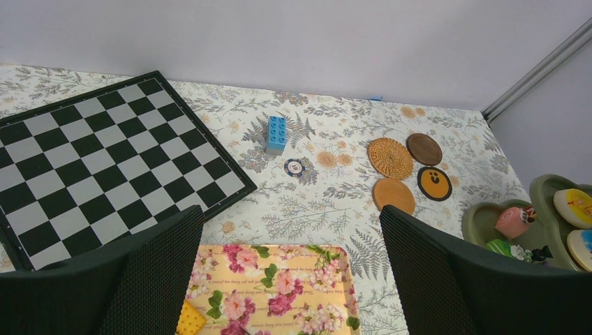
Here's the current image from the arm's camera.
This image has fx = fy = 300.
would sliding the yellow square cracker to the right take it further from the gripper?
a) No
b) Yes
a
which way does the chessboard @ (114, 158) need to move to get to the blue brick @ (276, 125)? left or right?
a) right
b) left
a
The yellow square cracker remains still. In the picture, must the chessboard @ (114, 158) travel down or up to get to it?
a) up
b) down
b
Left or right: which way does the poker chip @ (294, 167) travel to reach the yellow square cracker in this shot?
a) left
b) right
a
